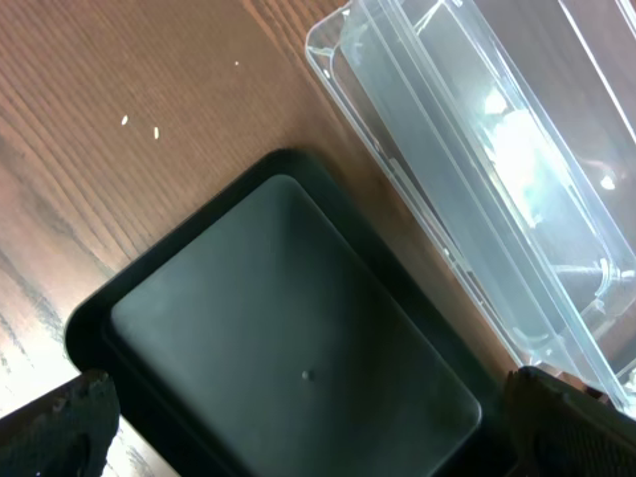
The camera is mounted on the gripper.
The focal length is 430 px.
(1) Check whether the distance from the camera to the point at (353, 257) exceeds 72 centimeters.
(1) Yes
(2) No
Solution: 2
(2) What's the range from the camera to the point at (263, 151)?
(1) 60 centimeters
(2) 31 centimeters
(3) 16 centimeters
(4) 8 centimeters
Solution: 2
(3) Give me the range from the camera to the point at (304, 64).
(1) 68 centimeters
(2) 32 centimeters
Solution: 2
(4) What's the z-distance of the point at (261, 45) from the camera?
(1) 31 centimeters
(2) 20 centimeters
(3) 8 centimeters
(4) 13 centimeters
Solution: 1
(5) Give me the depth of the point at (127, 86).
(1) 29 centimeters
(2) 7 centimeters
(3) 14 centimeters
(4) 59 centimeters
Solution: 1
